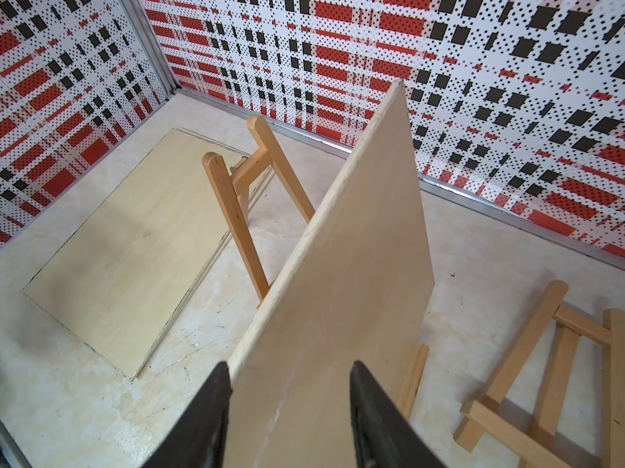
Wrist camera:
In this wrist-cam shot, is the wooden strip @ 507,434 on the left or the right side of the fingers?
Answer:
Right
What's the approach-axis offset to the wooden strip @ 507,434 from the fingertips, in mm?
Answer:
117 mm
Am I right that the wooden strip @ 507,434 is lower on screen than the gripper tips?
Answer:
Yes
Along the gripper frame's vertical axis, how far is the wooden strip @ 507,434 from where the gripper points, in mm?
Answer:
Down 255 mm
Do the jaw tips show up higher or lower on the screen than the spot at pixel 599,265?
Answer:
Lower
